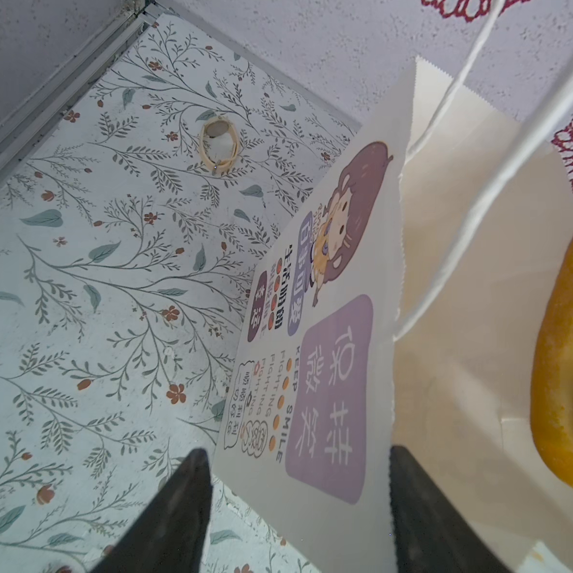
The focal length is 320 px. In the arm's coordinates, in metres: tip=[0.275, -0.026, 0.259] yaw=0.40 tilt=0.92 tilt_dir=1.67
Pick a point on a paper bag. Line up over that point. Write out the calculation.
Paper bag: pixel (310, 429)
Spot straight below the gripper: (199, 437)
Gap right in the image ≈ 0.022 m
Gap up in the image ≈ 0.009 m
Image right, in the arm's axes = (cos(yaw), sin(yaw)) = (cos(0.40), sin(0.40)) = (0.921, 0.389)
Image up, in the arm's axes = (-sin(yaw), cos(yaw)) = (-0.389, 0.921)
Move = gap right × image right + gap up × image up = 0.022 × (0.921, 0.389) + 0.009 × (-0.389, 0.921) = (0.017, 0.017) m
Goal = tip + move = (0.275, -0.026) + (0.017, 0.017) = (0.292, -0.009) m
Length of the move = √(0.017² + 0.017²) = 0.024 m
Lined up to begin with (within 0.02 m)? 0.024 ≥ 0.02, so no
